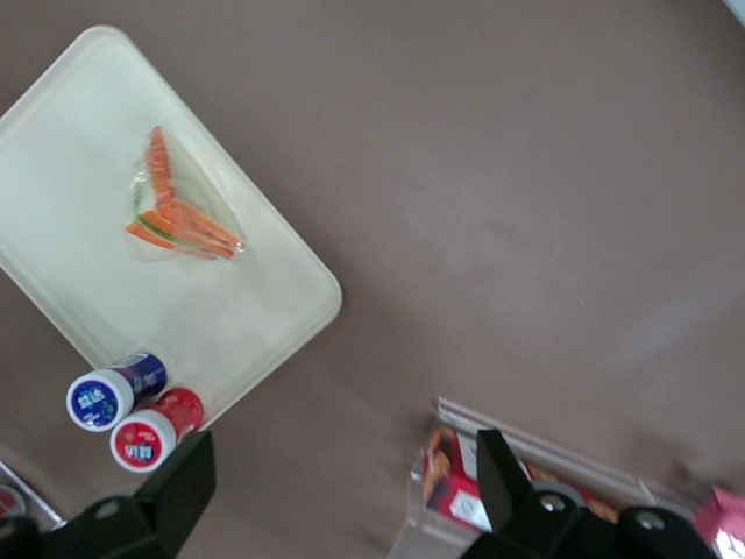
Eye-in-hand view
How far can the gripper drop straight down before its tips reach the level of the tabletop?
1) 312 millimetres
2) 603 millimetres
1)
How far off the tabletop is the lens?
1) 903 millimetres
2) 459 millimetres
2)
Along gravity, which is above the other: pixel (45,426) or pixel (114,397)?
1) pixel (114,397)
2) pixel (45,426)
1)
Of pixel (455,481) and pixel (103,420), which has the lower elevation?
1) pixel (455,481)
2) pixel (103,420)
2)
